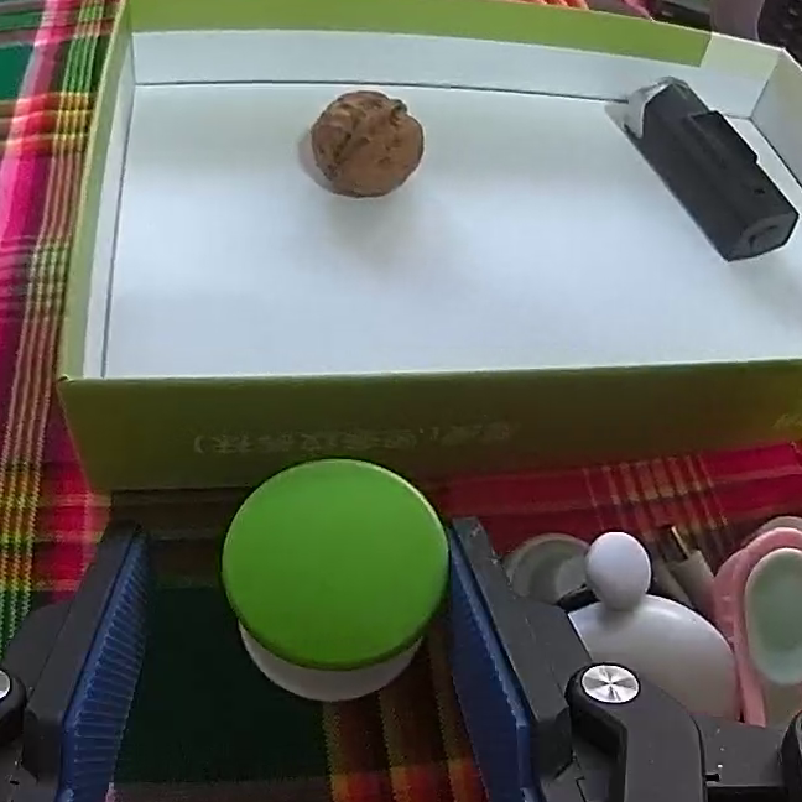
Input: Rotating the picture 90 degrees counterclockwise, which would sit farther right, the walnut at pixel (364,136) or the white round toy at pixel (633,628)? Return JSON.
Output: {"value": "the white round toy"}
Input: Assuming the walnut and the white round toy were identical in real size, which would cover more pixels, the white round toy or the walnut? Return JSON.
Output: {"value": "the white round toy"}
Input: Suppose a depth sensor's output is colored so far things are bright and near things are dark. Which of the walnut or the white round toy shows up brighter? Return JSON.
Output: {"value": "the walnut"}
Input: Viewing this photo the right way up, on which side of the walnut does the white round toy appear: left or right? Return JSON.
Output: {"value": "right"}
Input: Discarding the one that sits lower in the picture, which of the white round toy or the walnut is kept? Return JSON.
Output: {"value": "the walnut"}
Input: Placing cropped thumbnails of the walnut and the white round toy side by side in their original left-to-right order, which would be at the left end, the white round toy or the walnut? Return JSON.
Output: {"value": "the walnut"}
